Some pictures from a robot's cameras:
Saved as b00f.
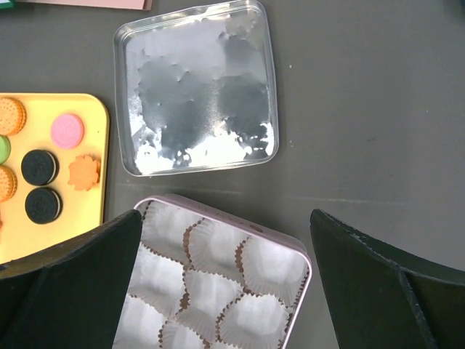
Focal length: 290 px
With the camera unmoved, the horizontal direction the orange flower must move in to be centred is right.
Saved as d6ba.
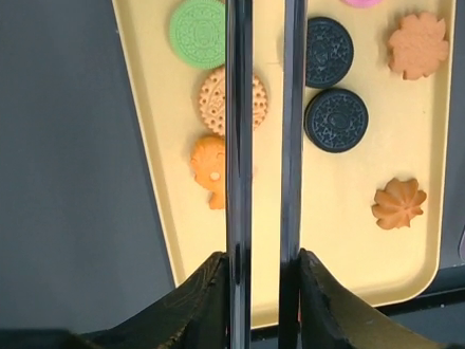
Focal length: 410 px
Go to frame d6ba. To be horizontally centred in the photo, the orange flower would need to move left.
